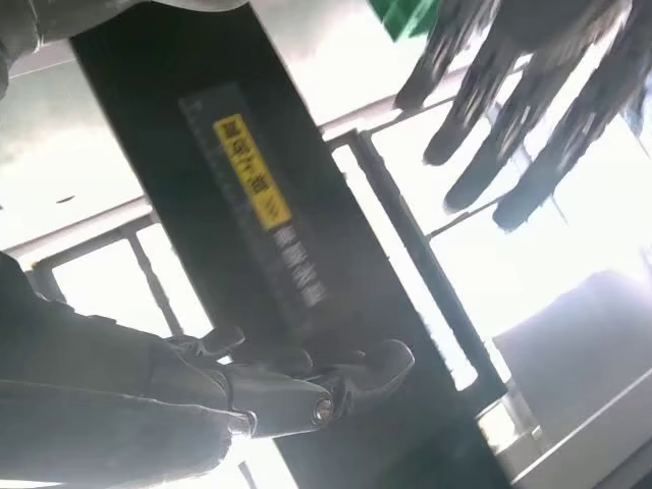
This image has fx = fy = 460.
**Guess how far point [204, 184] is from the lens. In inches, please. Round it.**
12 inches.

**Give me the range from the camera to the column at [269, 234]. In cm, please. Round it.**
31 centimetres.

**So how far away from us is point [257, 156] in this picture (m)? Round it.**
0.32 metres.

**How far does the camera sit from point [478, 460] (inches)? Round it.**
12 inches.

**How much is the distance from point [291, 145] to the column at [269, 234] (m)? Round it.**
0.07 metres.

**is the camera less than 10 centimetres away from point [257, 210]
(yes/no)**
No.

